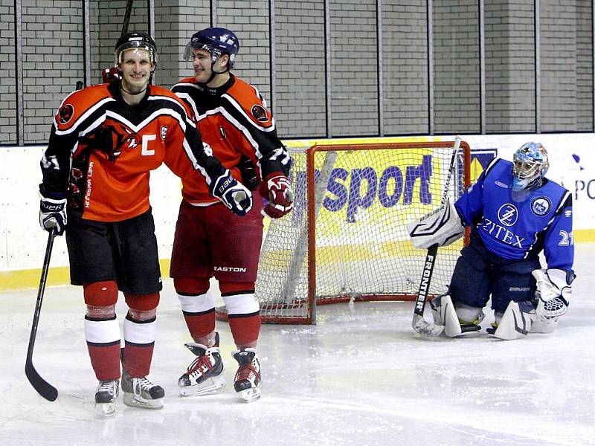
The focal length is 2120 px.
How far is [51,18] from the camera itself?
20.3m

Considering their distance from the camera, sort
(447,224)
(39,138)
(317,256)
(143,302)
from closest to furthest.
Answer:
(143,302) → (447,224) → (317,256) → (39,138)

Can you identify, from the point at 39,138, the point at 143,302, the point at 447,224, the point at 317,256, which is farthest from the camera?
the point at 39,138

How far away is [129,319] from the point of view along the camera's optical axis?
7.82 metres

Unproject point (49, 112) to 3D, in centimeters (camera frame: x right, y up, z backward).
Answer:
(-232, 103, -1986)

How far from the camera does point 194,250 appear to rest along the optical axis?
8.40 meters

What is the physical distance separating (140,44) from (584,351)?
338cm

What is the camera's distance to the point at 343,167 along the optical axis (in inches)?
573

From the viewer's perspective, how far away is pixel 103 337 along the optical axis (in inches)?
297

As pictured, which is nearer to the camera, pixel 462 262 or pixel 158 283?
pixel 158 283

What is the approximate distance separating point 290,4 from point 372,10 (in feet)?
5.60

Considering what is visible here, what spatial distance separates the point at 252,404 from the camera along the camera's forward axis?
795cm

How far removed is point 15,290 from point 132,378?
615cm

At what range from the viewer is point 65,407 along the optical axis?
25.9ft

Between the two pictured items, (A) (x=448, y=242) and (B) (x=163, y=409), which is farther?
(A) (x=448, y=242)

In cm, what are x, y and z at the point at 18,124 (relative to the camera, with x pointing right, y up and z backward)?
(-195, 69, -1485)

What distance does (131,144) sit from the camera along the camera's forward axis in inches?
291

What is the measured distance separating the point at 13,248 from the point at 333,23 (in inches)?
399

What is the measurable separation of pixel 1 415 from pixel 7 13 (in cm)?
1208

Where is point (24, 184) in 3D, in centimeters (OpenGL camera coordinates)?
(-181, 25, -1405)

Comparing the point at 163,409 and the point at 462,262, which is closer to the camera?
the point at 163,409

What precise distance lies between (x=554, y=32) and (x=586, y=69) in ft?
7.79

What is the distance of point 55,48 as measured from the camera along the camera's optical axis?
2033 centimetres
